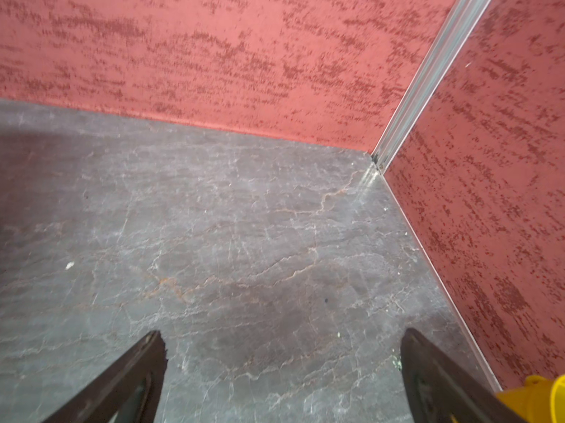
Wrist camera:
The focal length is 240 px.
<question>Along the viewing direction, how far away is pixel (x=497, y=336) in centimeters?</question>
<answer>approximately 32.6 centimeters</answer>
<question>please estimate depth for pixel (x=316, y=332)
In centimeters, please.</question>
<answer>approximately 26.1 centimeters</answer>
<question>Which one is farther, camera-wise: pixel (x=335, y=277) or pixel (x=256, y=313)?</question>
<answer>pixel (x=335, y=277)</answer>
